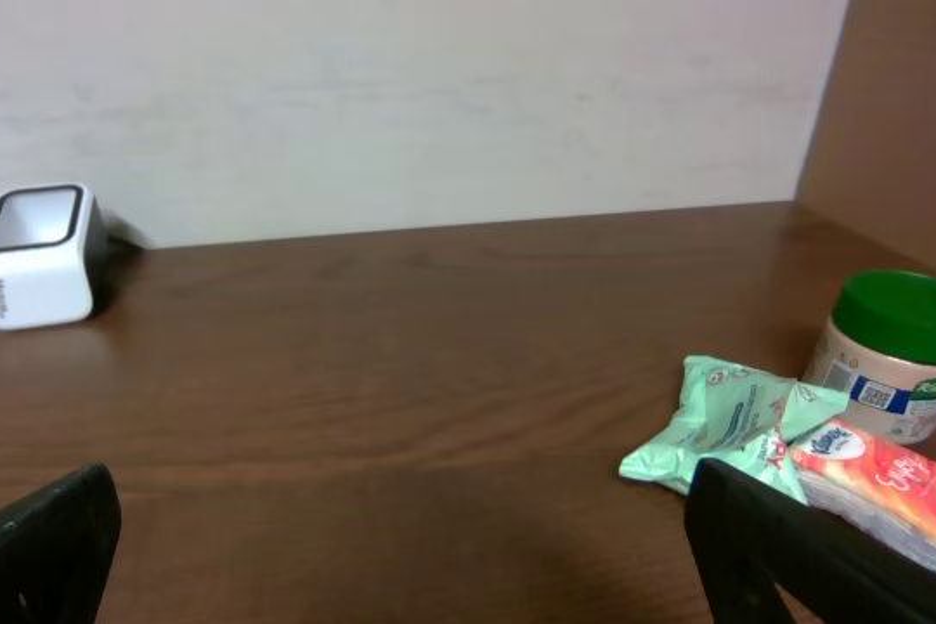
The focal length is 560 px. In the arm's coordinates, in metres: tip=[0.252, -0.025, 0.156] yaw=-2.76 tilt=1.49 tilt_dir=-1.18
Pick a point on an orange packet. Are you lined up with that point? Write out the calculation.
Orange packet: pixel (869, 479)
Spot straight below the gripper: below the image
Offset right in the image ≈ 0.225 m
Offset up in the image ≈ 0.136 m
Image right, in the arm's axes = (cos(yaw), sin(yaw)) = (cos(-2.76), sin(-2.76)) = (-0.928, -0.372)
Image up, in the arm's axes = (-sin(yaw), cos(yaw)) = (0.372, -0.928)
Move = offset right × image right + offset up × image up = 0.225 × (-0.928, -0.372) + 0.136 × (0.372, -0.928) = (-0.158, -0.210) m
New position = tip + move = (0.252, -0.025) + (-0.158, -0.210) = (0.094, -0.235) m
Distance to move = √((-0.158)² + (-0.210)²) = 0.263 m
Lined up (within 0.02 m)? 0.263 ≥ 0.02, so no
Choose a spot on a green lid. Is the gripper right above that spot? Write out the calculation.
Green lid: pixel (895, 305)
Spot straight below the gripper: below the image
Offset right in the image ≈ 0.269 m
Offset up in the image ≈ 0.205 m
Image right, in the arm's axes = (cos(yaw), sin(yaw)) = (cos(-2.76), sin(-2.76)) = (-0.928, -0.372)
Image up, in the arm's axes = (-sin(yaw), cos(yaw)) = (0.372, -0.928)
Move = offset right × image right + offset up × image up = 0.269 × (-0.928, -0.372) + 0.205 × (0.372, -0.928) = (-0.173, -0.290) m
New position = tip + move = (0.252, -0.025) + (-0.173, -0.290) = (0.079, -0.315) m
Distance to move = √((-0.173)² + (-0.290)²) = 0.338 m
Lined up (within 0.02 m)? 0.338 ≥ 0.02, so no
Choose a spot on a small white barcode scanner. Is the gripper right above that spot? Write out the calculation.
Small white barcode scanner: pixel (37, 260)
Spot straight below the gripper: below the image
Offset right in the image ≈ -0.287 m
Offset up in the image ≈ 0.329 m
Image right, in the arm's axes = (cos(yaw), sin(yaw)) = (cos(-2.76), sin(-2.76)) = (-0.928, -0.372)
Image up, in the arm's axes = (-sin(yaw), cos(yaw)) = (0.372, -0.928)
Move = offset right × image right + offset up × image up = -0.287 × (-0.928, -0.372) + 0.329 × (0.372, -0.928) = (0.389, -0.199) m
New position = tip + move = (0.252, -0.025) + (0.389, -0.199) = (0.641, -0.224) m
Distance to move = √(0.389² + (-0.199)²) = 0.437 m
Lined up (within 0.02 m)? 0.437 ≥ 0.02, so no
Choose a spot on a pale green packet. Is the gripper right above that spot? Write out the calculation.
Pale green packet: pixel (749, 409)
Spot straight below the gripper: below the image
Offset right in the image ≈ 0.187 m
Offset up in the image ≈ 0.178 m
Image right, in the arm's axes = (cos(yaw), sin(yaw)) = (cos(-2.76), sin(-2.76)) = (-0.928, -0.372)
Image up, in the arm's axes = (-sin(yaw), cos(yaw)) = (0.372, -0.928)
Move = offset right × image right + offset up × image up = 0.187 × (-0.928, -0.372) + 0.178 × (0.372, -0.928) = (-0.107, -0.235) m
New position = tip + move = (0.252, -0.025) + (-0.107, -0.235) = (0.145, -0.260) m
Distance to move = √((-0.107)² + (-0.235)²) = 0.258 m
Lined up (within 0.02 m)? 0.258 ≥ 0.02, so no
